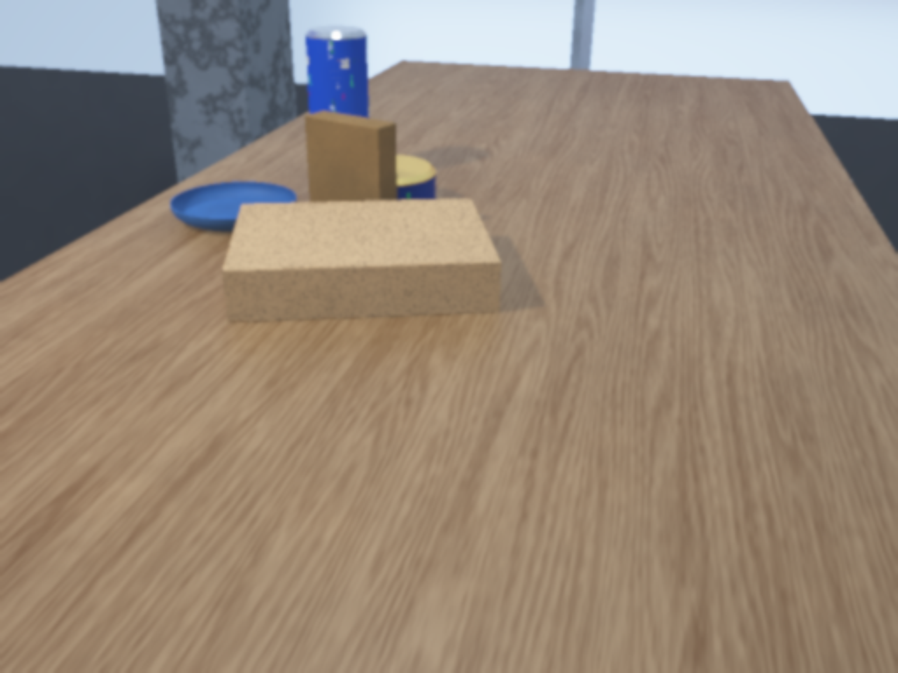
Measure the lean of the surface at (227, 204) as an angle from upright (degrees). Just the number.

88

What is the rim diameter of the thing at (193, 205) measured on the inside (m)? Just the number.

0.10

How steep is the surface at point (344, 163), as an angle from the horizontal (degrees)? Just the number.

90

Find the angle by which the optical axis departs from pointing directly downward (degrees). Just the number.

64

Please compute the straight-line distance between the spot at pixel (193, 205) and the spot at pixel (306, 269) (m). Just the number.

0.25

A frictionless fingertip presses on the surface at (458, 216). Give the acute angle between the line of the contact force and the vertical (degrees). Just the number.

0

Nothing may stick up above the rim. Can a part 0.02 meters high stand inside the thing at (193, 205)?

Nope

